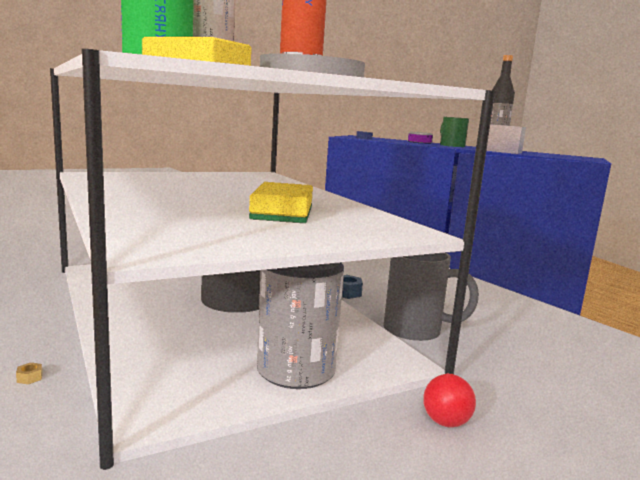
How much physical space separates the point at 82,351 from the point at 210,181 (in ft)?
0.939

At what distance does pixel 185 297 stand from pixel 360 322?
0.724ft

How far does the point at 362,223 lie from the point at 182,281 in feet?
1.002

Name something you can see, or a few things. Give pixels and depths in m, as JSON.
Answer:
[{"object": "mug", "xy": [421, 296], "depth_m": 0.584}, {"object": "can", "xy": [299, 324], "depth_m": 0.443}]

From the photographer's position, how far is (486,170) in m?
1.487

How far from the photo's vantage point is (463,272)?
48.1 cm

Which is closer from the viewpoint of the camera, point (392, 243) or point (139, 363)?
point (392, 243)

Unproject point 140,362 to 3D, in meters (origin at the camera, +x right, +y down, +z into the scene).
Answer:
(-0.168, 0.115, 0.490)

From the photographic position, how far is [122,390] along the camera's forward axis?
44.2cm

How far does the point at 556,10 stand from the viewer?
4.494 metres

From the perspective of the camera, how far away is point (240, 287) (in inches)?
24.11

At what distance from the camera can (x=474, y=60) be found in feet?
14.918

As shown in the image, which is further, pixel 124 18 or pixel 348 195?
pixel 348 195

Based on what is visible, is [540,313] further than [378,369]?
Yes

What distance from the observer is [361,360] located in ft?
1.719

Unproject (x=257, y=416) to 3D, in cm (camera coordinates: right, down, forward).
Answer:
(-5.0, 14.1, 41.9)

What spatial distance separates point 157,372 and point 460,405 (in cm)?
26.6

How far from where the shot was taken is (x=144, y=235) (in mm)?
423
